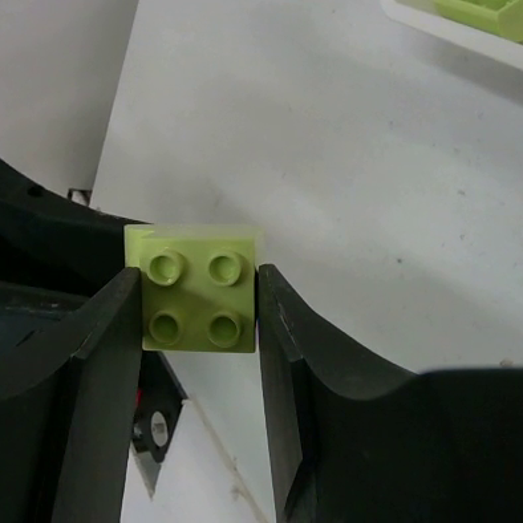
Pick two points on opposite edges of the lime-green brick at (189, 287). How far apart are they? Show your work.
Physical size ≈ 3.3 cm
Edge pixels: (188, 349), (192, 226)
Apparent size = √((192 - 188)² + (349 - 226)²) = 123 px
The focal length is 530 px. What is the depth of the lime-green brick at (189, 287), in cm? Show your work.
Depth = focal length × physical size / apparent size = 530 × 3.3 / 123 = 14.2 cm
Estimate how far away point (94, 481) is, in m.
0.09
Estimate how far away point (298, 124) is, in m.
0.35
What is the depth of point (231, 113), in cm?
42.3
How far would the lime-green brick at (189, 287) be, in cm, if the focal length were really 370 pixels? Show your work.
Depth = focal length × physical size / apparent size = 370 × 3.3 / 123 = 9.9 cm
